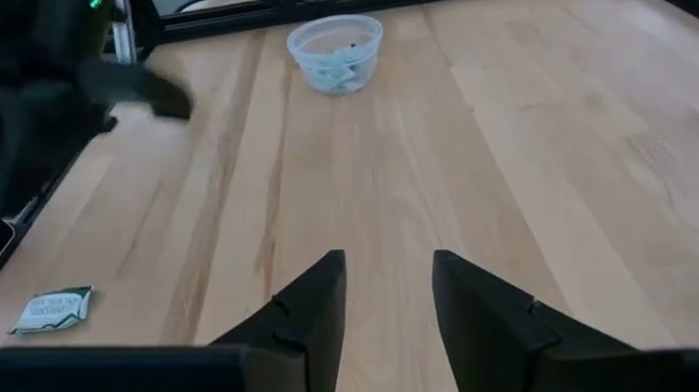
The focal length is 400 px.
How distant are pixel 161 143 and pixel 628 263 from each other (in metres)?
0.428

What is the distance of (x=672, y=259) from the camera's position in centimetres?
25.5

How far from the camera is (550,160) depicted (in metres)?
0.334

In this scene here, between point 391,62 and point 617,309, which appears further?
point 391,62

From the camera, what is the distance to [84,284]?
29.9cm

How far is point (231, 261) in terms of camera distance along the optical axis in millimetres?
298

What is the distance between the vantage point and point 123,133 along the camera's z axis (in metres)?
0.448

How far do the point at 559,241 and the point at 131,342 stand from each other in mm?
298

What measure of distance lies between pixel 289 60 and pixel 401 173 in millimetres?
270

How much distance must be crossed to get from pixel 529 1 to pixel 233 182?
497 millimetres

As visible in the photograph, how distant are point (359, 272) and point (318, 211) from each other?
7.0 centimetres

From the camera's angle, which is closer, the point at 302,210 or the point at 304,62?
the point at 302,210

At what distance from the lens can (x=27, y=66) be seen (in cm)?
21.8

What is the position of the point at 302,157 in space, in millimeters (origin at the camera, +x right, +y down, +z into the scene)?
(-45, -36, 377)

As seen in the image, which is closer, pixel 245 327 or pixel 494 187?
pixel 245 327

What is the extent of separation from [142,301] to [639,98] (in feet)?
1.533

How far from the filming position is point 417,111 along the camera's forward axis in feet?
1.341

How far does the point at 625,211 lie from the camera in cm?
28.6

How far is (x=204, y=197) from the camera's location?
0.353 metres

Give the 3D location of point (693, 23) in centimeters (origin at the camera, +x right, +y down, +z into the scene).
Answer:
(40.4, -20.3, 46.6)

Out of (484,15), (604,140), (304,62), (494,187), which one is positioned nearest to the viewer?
(494,187)

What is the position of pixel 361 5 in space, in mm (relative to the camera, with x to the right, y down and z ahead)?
(18, -292, 610)

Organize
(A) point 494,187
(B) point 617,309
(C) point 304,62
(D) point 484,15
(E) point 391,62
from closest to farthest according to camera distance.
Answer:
1. (B) point 617,309
2. (A) point 494,187
3. (C) point 304,62
4. (E) point 391,62
5. (D) point 484,15
